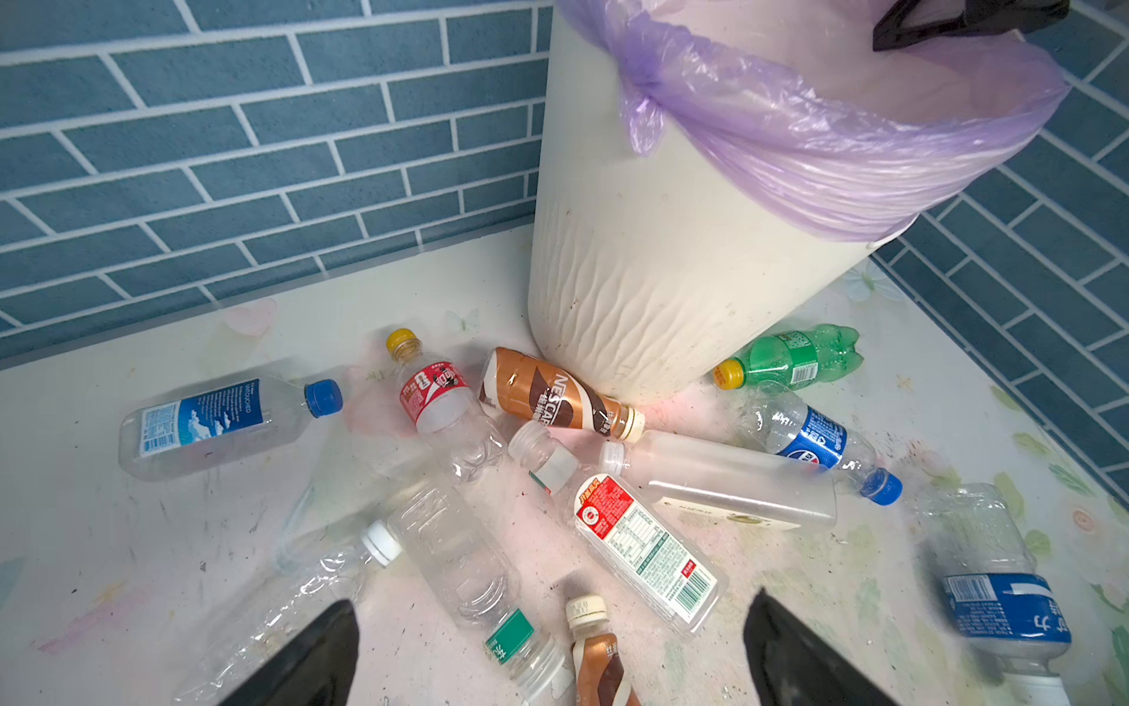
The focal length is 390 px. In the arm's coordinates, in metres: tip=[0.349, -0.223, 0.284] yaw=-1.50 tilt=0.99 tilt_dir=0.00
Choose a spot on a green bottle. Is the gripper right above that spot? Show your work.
Green bottle: pixel (797, 359)
Going straight down, the gripper lands at: (512, 627)
Gap right in the image ≈ 0.287 m
Gap up in the image ≈ 0.220 m
Image right, in the arm's axes = (cos(yaw), sin(yaw)) = (cos(-1.50), sin(-1.50)) = (0.071, -0.997)
Image up, in the arm's axes = (-sin(yaw), cos(yaw)) = (0.997, 0.071)
Move = gap right × image right + gap up × image up = 0.287 × (0.071, -0.997) + 0.220 × (0.997, 0.071) = (0.240, -0.271) m
Target = tip + move = (0.349, -0.223) + (0.240, -0.271) = (0.589, -0.494) m
Length of the move = √(0.240² + (-0.271)²) = 0.362 m
Lined up (within 0.02 m)? 0.362 ≥ 0.02, so no
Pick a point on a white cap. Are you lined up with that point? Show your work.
White cap: pixel (382, 545)
Going straight down, the gripper lands at: (512, 627)
Gap right in the image ≈ -0.105 m
Gap up in the image ≈ 0.055 m
Image right, in the arm's axes = (cos(yaw), sin(yaw)) = (cos(-1.50), sin(-1.50)) = (0.071, -0.997)
Image up, in the arm's axes = (-sin(yaw), cos(yaw)) = (0.997, 0.071)
Move = gap right × image right + gap up × image up = -0.105 × (0.071, -0.997) + 0.055 × (0.997, 0.071) = (0.047, 0.109) m
Target = tip + move = (0.349, -0.223) + (0.047, 0.109) = (0.396, -0.114) m
Length of the move = √(0.047² + 0.109²) = 0.119 m
Lined up (within 0.02 m)? 0.119 ≥ 0.02, so no
